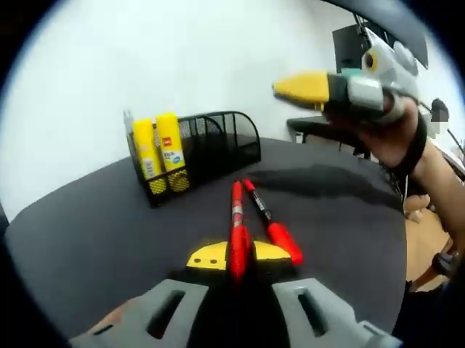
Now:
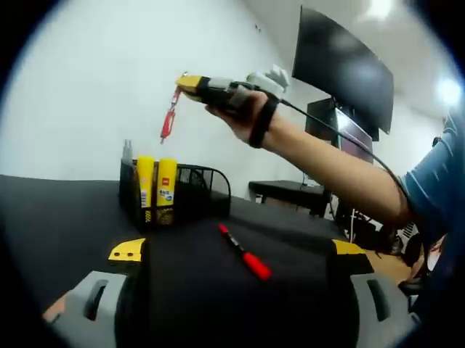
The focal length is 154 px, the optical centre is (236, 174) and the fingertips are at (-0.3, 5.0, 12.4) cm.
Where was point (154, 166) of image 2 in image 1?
[153, 128]
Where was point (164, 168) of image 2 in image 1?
[162, 127]
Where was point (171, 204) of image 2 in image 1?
[181, 166]
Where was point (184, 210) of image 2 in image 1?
[203, 167]
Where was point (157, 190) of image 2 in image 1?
[162, 154]
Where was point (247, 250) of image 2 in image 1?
[273, 218]
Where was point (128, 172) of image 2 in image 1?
[132, 144]
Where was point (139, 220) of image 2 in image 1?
[150, 192]
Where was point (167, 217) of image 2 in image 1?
[181, 181]
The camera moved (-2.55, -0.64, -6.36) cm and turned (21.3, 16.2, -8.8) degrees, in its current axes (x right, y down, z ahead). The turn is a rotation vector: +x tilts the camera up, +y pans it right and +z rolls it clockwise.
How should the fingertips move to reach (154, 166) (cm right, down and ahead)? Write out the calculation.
In image 1: (153, 128)
Lens distortion: significant, but it mostly cancels in the depth
With the camera's turn undone = (153, 128) rotated by (-21.3, -16.2, 8.8) degrees = (98, 166)
Disparity in x = 98 − 154 = -56 px
Pixels from centre = 98 − 236 = -138 px
Depth = (focal length × move right − pixels from centre × move ahead) / disparity = (154 × (-2.55) − (-138) × (-6.36)) / (-56) = (-392.7 − 877.68) / (-56) = -1270.38 / (-56) = 22.7 cm
Right of the camera ≈ -13.4 cm
Down from the camera ≈ -1.3 cm
Offset = (right, down, depth) − fingertips = (-13.4, -1.3, 22.7) − (-0.3, 5.0, 12.4) = (-13.1, -6.3, 10.3) cm
Between the fingers? no
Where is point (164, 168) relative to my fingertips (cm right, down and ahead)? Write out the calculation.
In image 1: (162, 127)
Lens distortion: significant, but it mostly cancels in the depth
With the camera's turn undone = (162, 127) rotated by (-21.3, -16.2, 8.8) degrees = (111, 167)
Disparity in x = 111 − 164 = -53 px
Pixels from centre = 111 − 236 = -125 px
Depth = (focal length × move right − pixels from centre × move ahead) / disparity = (154 × (-2.55) − (-125) × (-6.36)) / (-53) = (-392.7 − 795) / (-53) = -1187.7 / (-53) = 22.4 cm
Right of the camera ≈ -11.2 cm
Down from the camera ≈ -0.9 cm
Offset = (right, down, depth) − fingertips = (-11.2, -0.9, 22.4) − (-0.3, 5.0, 12.4) = (-10.9, -5.9, 10.0) cm
Between the fingers? no
